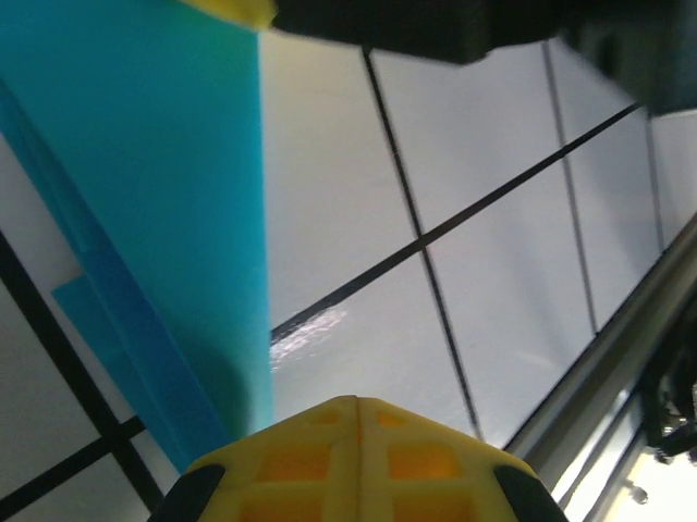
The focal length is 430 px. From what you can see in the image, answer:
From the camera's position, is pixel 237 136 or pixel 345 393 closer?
pixel 237 136

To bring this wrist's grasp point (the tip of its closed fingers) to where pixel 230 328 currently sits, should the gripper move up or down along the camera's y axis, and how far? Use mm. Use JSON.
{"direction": "up", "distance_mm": 19}

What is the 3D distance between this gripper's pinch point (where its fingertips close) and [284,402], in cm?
2.8

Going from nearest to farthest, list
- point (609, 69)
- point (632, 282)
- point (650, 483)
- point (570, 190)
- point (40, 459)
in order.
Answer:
point (609, 69), point (40, 459), point (570, 190), point (632, 282), point (650, 483)

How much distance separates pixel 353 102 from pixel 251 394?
84 mm

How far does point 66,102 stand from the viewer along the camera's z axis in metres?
0.080

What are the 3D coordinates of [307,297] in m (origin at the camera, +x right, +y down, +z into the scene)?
(-0.011, 0.009, 0.117)

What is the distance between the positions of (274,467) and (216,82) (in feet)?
0.268

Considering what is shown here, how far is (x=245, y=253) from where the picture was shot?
0.104 metres

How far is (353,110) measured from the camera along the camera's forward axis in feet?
0.403

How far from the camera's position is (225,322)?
0.333 feet

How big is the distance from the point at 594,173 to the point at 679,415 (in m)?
0.186

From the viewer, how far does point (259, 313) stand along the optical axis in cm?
10.7

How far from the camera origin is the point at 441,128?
0.476 ft

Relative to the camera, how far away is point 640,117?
0.805 feet

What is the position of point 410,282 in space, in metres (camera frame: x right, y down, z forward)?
(0.021, 0.006, 0.140)

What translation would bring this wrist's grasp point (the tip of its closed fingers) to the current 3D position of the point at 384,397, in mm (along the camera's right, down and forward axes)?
(11, 8, 43)

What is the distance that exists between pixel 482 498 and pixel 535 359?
5.85 inches

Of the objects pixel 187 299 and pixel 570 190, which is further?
pixel 570 190

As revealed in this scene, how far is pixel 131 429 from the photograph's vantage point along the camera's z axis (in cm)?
9.2

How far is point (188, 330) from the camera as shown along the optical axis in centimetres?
9.6

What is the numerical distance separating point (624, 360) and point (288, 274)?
0.757 ft

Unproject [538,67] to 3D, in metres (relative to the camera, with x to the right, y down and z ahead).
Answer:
(0.080, -0.082, 0.179)

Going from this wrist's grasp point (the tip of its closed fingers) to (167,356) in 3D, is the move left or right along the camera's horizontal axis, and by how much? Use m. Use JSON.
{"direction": "left", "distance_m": 0.041}

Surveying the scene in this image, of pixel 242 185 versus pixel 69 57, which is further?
pixel 242 185

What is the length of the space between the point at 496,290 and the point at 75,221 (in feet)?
0.466

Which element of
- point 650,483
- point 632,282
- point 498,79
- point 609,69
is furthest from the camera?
point 650,483
